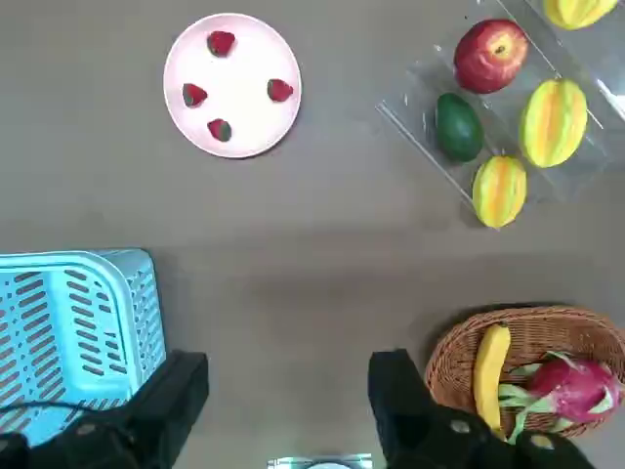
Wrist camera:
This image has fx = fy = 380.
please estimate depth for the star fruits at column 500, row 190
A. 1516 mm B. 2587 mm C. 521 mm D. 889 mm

C

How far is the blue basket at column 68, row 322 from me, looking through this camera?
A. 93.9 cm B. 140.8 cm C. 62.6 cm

C

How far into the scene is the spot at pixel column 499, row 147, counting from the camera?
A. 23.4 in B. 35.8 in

A

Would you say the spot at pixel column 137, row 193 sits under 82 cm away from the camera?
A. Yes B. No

A

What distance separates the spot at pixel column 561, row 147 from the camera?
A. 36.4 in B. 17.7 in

B

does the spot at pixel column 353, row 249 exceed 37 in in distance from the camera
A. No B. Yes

A

